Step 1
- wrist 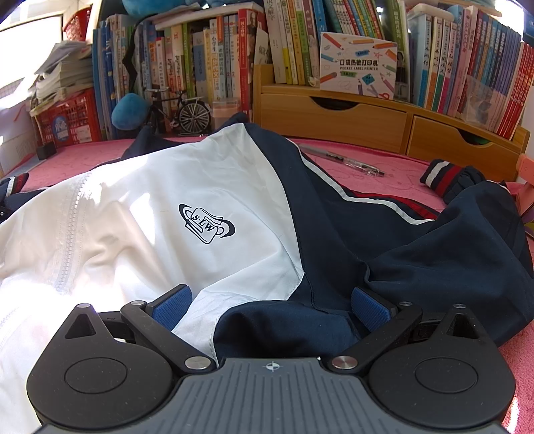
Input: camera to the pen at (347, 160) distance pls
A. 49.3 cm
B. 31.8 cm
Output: B
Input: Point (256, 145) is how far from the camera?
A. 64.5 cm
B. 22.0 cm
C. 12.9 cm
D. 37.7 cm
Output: B
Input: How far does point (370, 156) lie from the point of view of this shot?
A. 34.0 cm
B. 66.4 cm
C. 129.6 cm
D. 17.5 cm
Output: A
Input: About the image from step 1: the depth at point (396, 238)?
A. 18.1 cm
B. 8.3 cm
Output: A
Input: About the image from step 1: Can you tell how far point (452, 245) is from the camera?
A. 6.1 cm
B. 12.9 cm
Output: B
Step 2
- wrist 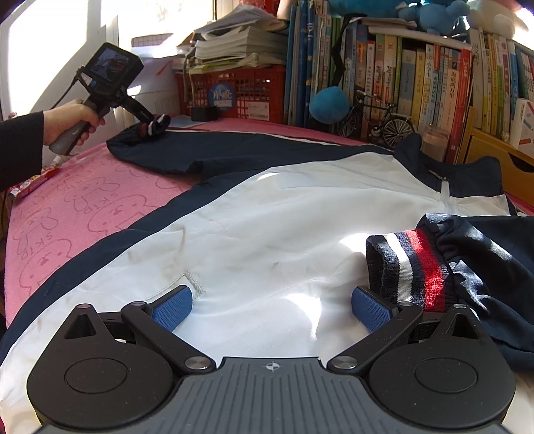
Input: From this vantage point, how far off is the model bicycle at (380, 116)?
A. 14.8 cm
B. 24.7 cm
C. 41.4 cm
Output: C
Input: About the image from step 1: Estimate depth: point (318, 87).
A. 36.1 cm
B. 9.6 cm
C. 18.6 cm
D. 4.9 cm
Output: A
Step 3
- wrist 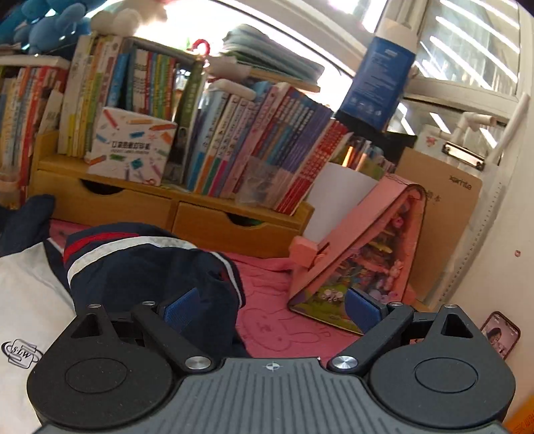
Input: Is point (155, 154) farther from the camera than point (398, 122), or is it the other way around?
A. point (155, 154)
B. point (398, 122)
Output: B
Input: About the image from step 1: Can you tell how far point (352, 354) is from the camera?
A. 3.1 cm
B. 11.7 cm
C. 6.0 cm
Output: C
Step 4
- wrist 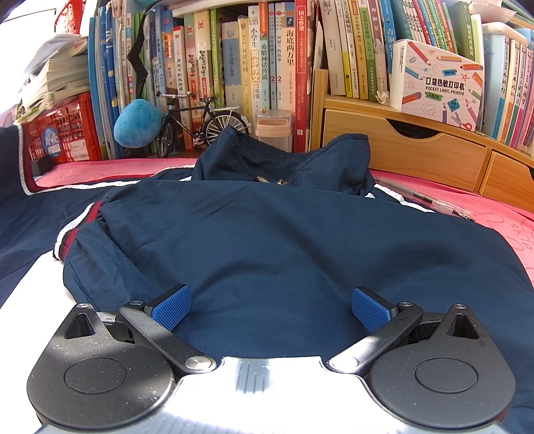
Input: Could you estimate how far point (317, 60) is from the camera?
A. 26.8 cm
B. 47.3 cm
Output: A
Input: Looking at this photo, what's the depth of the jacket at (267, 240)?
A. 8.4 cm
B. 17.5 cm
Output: B
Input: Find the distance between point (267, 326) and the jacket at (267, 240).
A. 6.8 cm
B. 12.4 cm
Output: A
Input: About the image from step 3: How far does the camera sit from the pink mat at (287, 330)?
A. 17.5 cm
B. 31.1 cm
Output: B
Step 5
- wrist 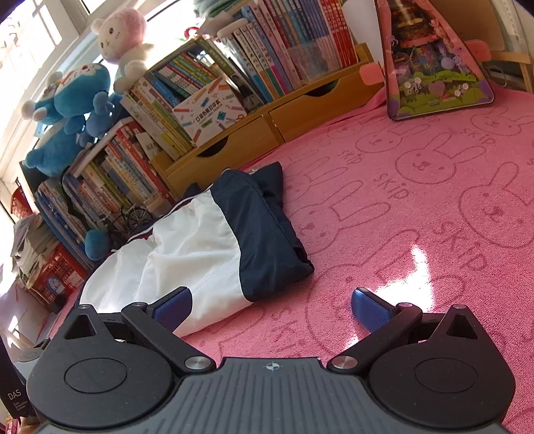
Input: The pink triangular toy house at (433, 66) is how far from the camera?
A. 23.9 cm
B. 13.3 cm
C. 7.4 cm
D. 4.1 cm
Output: A
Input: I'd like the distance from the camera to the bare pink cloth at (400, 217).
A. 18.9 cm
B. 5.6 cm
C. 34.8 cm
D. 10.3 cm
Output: A
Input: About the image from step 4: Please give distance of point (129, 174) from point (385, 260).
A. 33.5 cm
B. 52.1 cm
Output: A
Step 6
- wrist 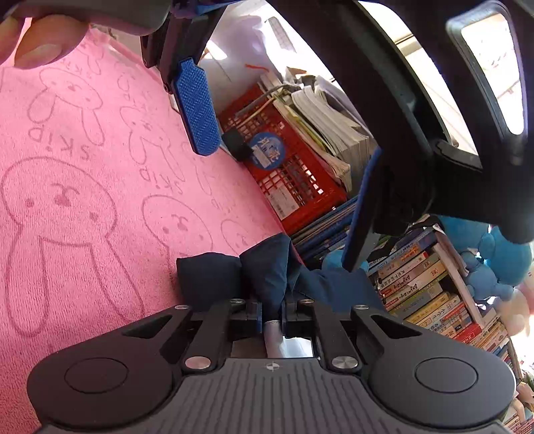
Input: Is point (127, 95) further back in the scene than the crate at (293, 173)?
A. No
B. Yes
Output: A
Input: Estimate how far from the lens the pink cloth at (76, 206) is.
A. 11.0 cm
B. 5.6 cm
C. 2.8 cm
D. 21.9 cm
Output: A
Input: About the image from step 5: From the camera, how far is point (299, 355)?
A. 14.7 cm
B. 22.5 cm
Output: A
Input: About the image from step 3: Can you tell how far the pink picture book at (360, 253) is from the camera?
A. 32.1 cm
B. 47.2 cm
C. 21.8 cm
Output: A
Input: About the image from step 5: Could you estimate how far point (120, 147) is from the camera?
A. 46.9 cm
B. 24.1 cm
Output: A
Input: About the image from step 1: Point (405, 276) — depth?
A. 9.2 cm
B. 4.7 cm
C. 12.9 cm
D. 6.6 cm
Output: C
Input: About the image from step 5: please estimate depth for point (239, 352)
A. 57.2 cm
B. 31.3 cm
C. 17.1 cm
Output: C
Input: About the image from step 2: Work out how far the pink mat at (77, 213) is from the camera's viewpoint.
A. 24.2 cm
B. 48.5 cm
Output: A
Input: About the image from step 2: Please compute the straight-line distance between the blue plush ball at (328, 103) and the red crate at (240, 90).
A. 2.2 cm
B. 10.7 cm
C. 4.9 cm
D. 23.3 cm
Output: D
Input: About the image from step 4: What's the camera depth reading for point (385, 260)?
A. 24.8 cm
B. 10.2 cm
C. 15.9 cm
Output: C
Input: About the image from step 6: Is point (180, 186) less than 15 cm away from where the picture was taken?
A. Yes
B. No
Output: B
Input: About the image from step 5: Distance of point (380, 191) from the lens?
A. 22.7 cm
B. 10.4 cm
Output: A
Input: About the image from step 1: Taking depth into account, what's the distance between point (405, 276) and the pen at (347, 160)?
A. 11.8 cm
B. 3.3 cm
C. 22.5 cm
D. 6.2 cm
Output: C
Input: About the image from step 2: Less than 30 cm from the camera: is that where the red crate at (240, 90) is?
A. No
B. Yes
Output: A
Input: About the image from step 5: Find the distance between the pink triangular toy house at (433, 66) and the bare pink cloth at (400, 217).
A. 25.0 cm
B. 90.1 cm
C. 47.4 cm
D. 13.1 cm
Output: A
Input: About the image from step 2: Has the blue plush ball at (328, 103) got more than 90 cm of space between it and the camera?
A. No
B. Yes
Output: A
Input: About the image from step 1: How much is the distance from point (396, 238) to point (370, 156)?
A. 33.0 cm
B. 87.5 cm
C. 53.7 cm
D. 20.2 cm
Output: D
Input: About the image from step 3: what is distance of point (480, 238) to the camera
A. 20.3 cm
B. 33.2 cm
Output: B
